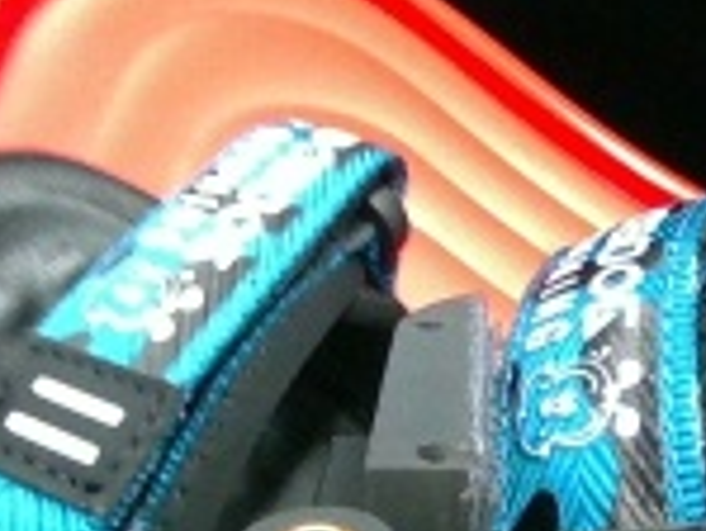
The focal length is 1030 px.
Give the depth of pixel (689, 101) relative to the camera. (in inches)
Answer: 55.4 inches
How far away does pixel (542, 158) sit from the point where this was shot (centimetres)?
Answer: 25.1 centimetres
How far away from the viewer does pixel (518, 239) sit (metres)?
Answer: 0.236 metres
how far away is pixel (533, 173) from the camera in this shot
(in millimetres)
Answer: 248 millimetres
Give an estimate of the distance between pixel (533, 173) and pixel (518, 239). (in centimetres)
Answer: 2.1 centimetres
